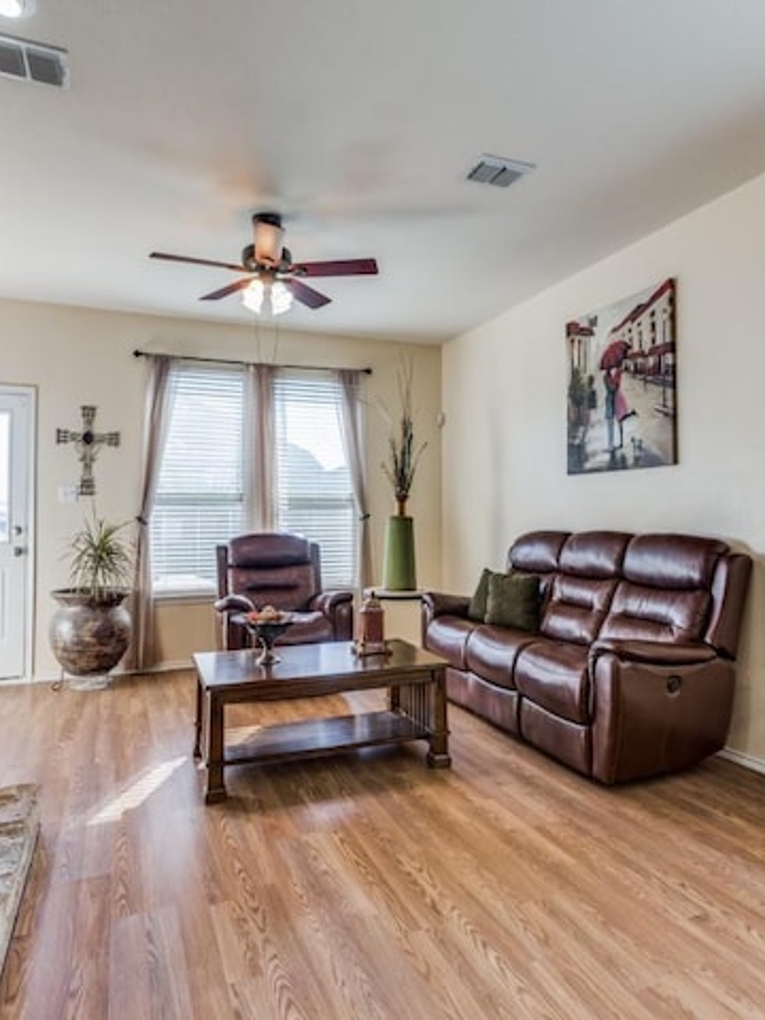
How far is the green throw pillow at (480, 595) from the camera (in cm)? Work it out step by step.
Edges: (485, 568), (476, 622)
True span ~ 34.2 cm
Span in pixels = sqrt((485 - 476)**2 + (622 - 568)**2) = 55 px
Focal length ~ 680 px
Distance = focal length * true span / span in pixels = 680 * 34.2 / 55 = 422.8 cm
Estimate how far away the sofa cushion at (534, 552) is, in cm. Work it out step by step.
Edges: (507, 568), (568, 533)
True span ~ 44.2 cm
Span in pixels = sqrt((568 - 507)**2 + (568 - 533)**2) = 70 px
Distance = focal length * true span / span in pixels = 680 * 44.2 / 70 = 429.4 cm
